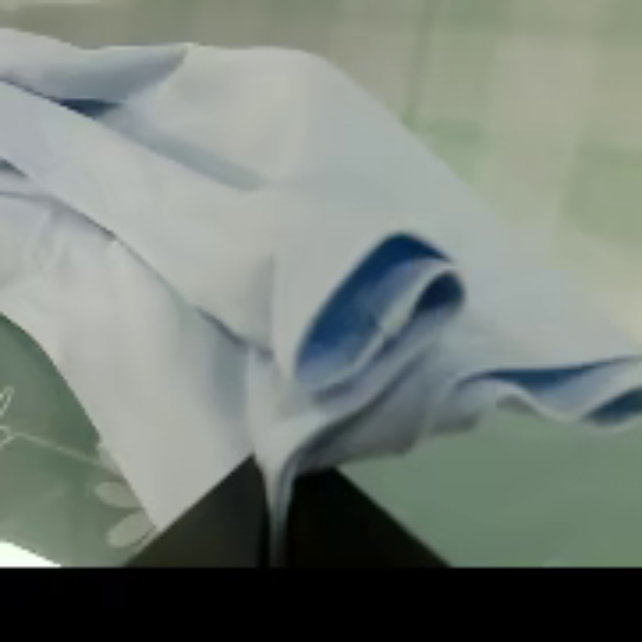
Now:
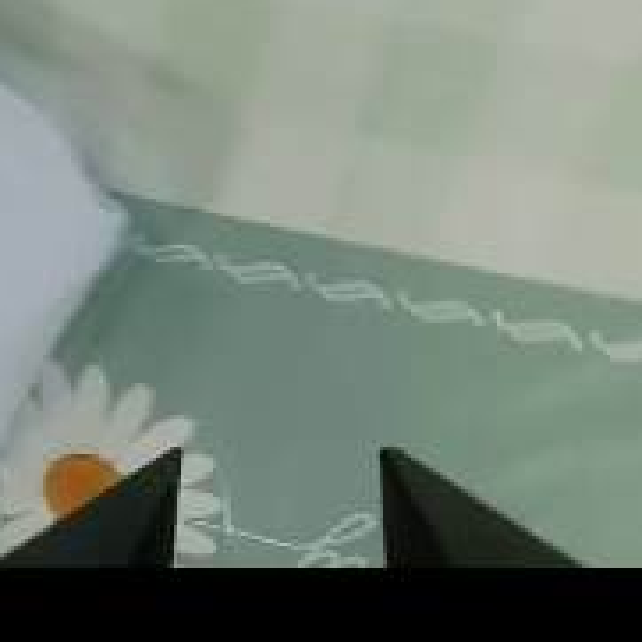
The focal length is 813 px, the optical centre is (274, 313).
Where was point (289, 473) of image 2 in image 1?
hidden
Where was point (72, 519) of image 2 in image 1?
on the gripper
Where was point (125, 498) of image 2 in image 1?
on the gripper
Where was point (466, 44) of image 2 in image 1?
[465, 125]
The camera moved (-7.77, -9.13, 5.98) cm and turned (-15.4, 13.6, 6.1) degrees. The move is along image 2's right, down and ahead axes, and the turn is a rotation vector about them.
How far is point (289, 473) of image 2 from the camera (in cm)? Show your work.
In image 1: hidden, so can't triangulate
Depth ≈ 34.7 cm
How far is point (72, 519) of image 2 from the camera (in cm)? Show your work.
In image 1: it moves with the camera, so can't triangulate
Depth ≈ 14.9 cm
